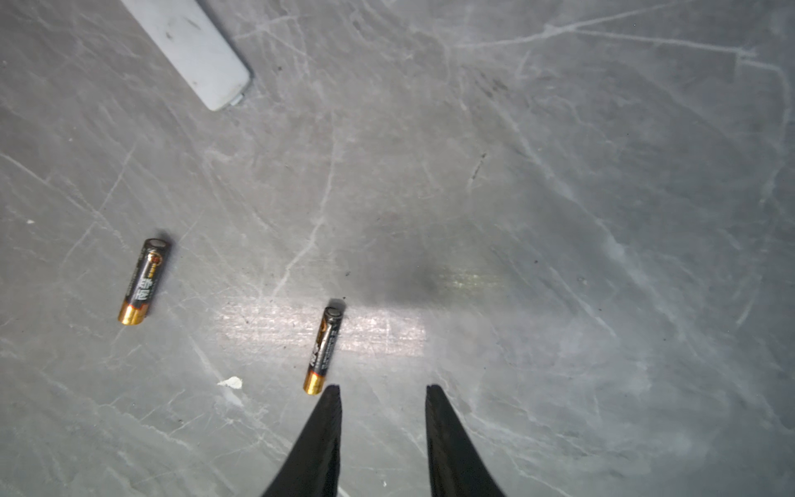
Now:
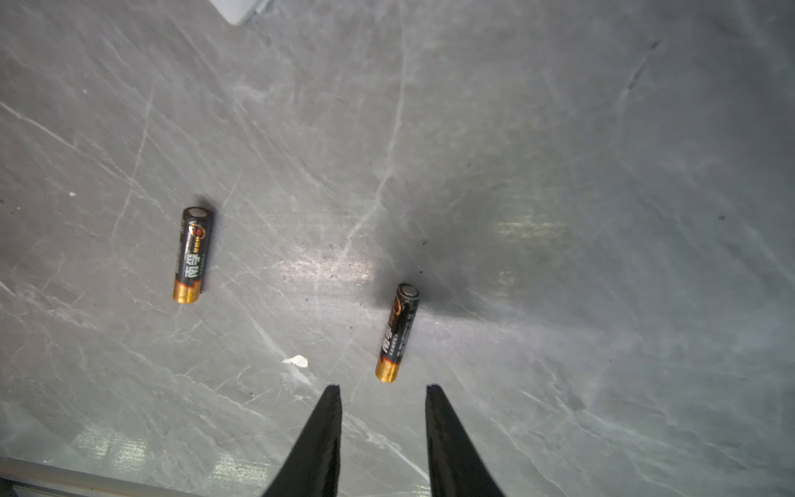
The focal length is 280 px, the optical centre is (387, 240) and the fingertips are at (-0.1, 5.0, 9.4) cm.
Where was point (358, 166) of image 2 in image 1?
[298, 214]
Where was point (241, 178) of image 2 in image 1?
[201, 217]
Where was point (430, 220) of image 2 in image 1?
[351, 257]
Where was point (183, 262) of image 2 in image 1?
[136, 285]
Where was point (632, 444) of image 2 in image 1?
[508, 442]
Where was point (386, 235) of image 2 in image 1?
[318, 267]
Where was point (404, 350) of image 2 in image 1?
[328, 365]
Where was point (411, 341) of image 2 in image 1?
[334, 357]
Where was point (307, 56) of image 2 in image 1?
[266, 137]
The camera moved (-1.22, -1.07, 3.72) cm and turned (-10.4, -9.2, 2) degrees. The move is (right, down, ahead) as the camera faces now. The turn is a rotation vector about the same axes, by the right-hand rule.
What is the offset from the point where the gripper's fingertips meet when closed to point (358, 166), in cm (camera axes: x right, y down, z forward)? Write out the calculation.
Same point in image 1: (298, 214)
Lens distortion: small
Corrected for the turn = (298, 214) rotated by (10.4, 9.2, -2) degrees = (342, 166)
Parallax in x = 342 − 358 = -16 px
Pixels from centre = 342 − 387 = -45 px
Depth = (focal length × move right − pixels from centre × move ahead) ÷ parallax = (280 × (-1.22) − (-45) × 3.72) ÷ (-16) = (-341.6 − (-167.4)) ÷ (-16) = -174.2 ÷ (-16) = 10.9 cm
Right of the camera ≈ -1.1 cm
Down from the camera ≈ -2.7 cm
From the fingertips = (right, down, depth) − fingertips = (-1.1, -2.7, 10.9) − (-0.1, 5.0, 9.4) = (-1.0, -7.7, 1.5) cm
Is that point where the fingertips would close? no
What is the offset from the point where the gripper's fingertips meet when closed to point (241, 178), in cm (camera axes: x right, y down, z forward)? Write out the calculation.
Same point in image 1: (201, 217)
Lens distortion: small
Corrected for the turn = (201, 217) rotated by (10.4, 9.2, -2) degrees = (254, 174)
Parallax in x = 254 − 241 = 13 px
Pixels from centre = 254 − 387 = -133 px
Depth = (focal length × move right − pixels from centre × move ahead) ÷ parallax = (280 × (-1.22) − (-133) × 3.72) ÷ 13 = (-341.6 − (-494.76)) ÷ 13 = 153.16 ÷ 13 = 11.8 cm
Right of the camera = (x − centre x) × depth ÷ focal length = (241 − 387) × 11.8 ÷ 280 = -6.2 cm
Down from the camera = (y − centre y) × depth ÷ focal length = (178 − 240) × 11.8 ÷ 280 = -2.6 cm
From the fingertips = (right, down, depth) − fingertips = (-6.2, -2.6, 11.8) − (-0.1, 5.0, 9.4) = (-6.1, -7.6, 2.4) cm
Is that point where the fingertips would close? no
